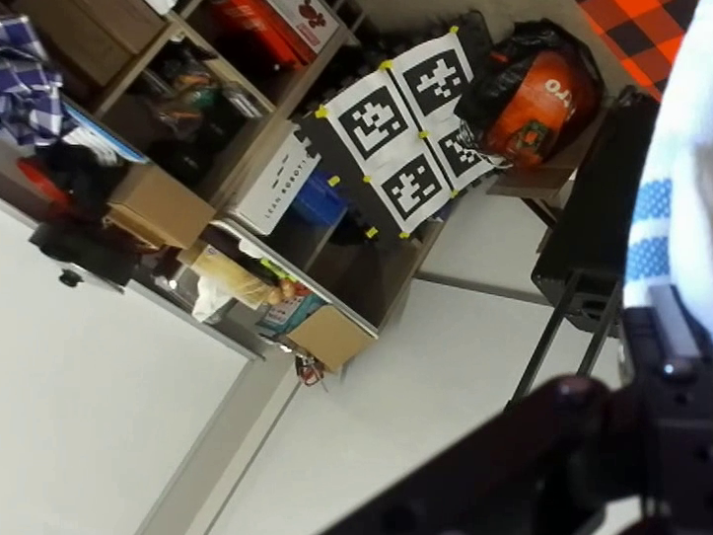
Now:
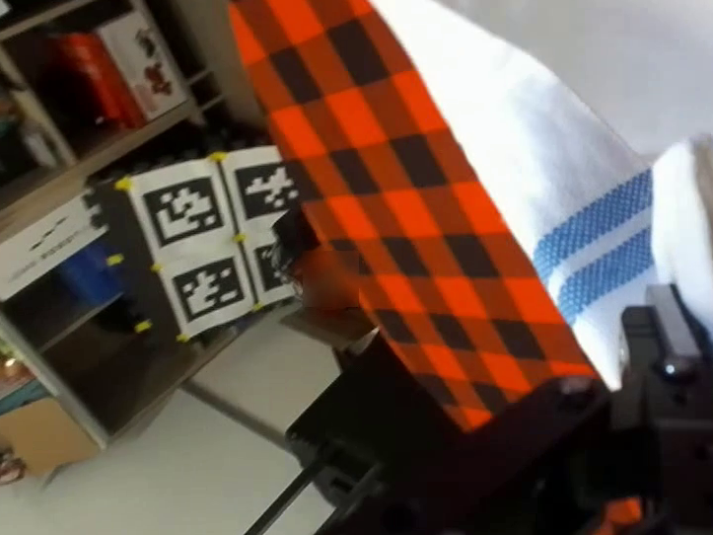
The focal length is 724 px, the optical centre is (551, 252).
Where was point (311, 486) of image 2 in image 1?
[565, 319]
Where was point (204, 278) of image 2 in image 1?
[406, 179]
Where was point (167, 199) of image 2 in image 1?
[357, 116]
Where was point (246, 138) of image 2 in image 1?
[402, 42]
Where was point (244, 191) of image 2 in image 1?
[415, 90]
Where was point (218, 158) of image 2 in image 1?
[387, 66]
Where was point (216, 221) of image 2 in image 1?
[401, 125]
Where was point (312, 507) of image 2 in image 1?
[570, 339]
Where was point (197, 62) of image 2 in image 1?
out of view
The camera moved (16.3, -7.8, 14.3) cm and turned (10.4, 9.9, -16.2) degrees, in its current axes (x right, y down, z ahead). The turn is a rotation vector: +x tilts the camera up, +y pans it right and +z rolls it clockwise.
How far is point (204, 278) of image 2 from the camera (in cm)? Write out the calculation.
Same point in image 1: (406, 179)
Lens distortion: small
With the camera's turn undone = (406, 179) rotated by (-10.4, -9.9, 16.2) degrees = (282, 252)
Shift in x = 282 − 204 = 78 px
Pixels from centre = 282 − 551 = -269 px
Depth = (focal length × move right − pixels from centre × move ahead) / shift = (724 × 16.3 − (-269) × 14.3) / 78 = (11801.2 − (-3846.7)) / 78 = 15647.9 / 78 = 200.6 cm
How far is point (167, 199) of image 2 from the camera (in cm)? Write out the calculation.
Same point in image 1: (357, 116)
Lens distortion: small
With the camera's turn undone = (357, 116) rotated by (-10.4, -9.9, 16.2) degrees = (253, 175)
Shift in x = 253 − 167 = 86 px
Pixels from centre = 253 − 551 = -298 px
Depth = (focal length × move right − pixels from centre × move ahead) / shift = (724 × 16.3 − (-298) × 14.3) / 86 = (11801.2 − (-4261.4)) / 86 = 16062.6 / 86 = 186.8 cm
